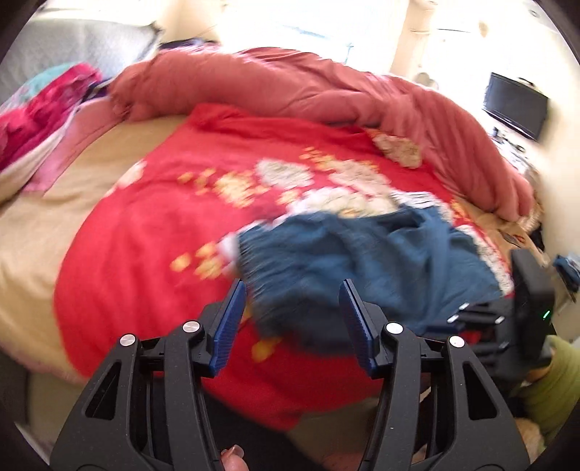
For this image, determine the depth of the point at [314, 154]. I need it in inches. -> 21.2
For this image, determine the depth of the point at [436, 73]. I need it in inches. -> 77.2
For this image, determine the depth of the point at [247, 393]. I need it in inches. -> 5.7
For this image, determine the depth of the point at [277, 145]. I need it in inches. -> 21.2
For this image, determine the depth of the point at [339, 344]. I need it in inches. -> 6.5
For this image, determine the depth of the point at [288, 150]. I need it in inches. -> 20.6
What's the depth of the point at [355, 212] in this frame (inches)? -> 14.4
